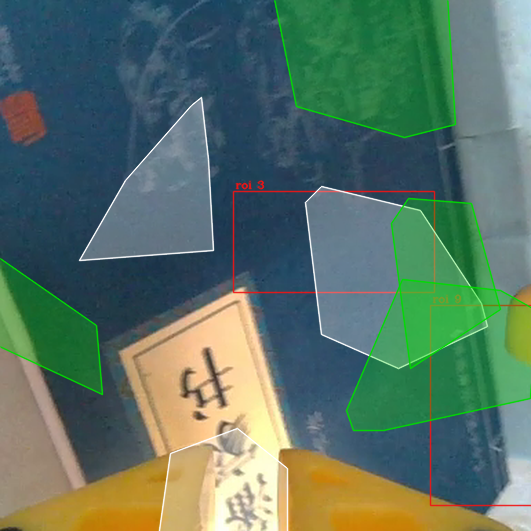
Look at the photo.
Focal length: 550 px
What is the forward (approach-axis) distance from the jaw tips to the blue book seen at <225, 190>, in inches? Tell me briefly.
The blue book seen at <225, 190> is 1.3 inches ahead.
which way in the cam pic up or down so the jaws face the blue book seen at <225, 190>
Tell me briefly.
Move up in the image.
